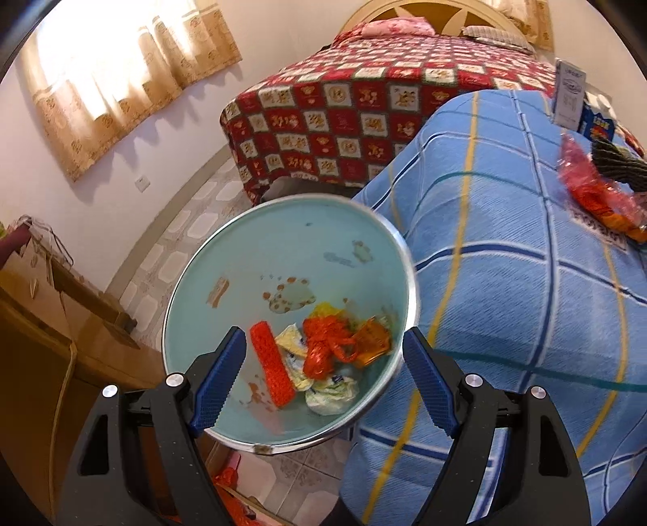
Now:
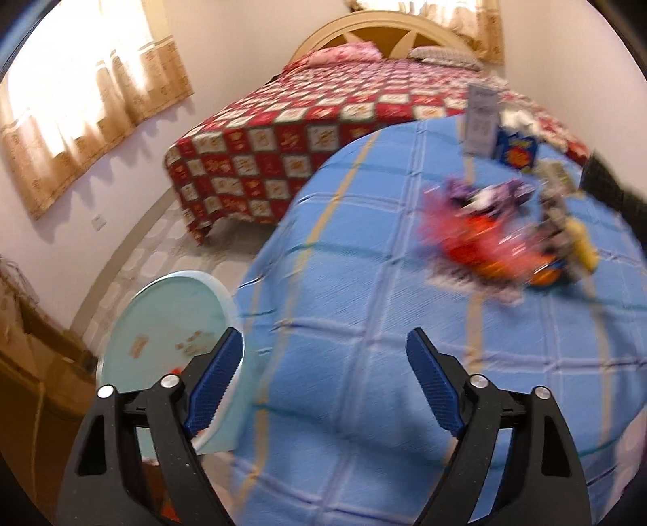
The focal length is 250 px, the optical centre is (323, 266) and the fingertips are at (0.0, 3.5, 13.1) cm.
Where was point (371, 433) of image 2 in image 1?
[560, 361]
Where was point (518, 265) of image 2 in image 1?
[635, 218]
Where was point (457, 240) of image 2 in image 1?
[591, 188]
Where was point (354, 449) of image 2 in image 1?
[541, 383]
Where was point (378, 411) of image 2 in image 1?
[574, 331]
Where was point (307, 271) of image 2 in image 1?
[476, 195]
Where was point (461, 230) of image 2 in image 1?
[591, 181]
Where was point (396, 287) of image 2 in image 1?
[555, 220]
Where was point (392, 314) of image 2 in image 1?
[560, 242]
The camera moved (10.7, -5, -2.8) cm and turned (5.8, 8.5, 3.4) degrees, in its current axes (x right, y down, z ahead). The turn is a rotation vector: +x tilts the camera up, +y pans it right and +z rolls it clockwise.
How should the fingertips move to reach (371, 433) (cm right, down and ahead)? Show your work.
Match in image 1: (560, 361)
Lens distortion: too large to triangulate
Depth ≈ 13.6 cm
Right of the camera ≈ 3.1 cm
Down from the camera ≈ 11.0 cm
From the fingertips = (right, down, depth) − fingertips = (3.1, 11.0, 13.6) − (0.0, 3.5, 13.1) = (3.1, 7.5, 0.5) cm
Would closing now pinch that exact spot? no
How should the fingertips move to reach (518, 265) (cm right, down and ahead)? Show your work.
Match in image 1: (635, 218)
Lens distortion: too large to triangulate
Depth ≈ 16.9 cm
Right of the camera ≈ 16.9 cm
Down from the camera ≈ -0.1 cm
From the fingertips = (right, down, depth) − fingertips = (16.9, -0.1, 16.9) − (0.0, 3.5, 13.1) = (16.9, -3.6, 3.8) cm
Would closing now pinch that exact spot? no
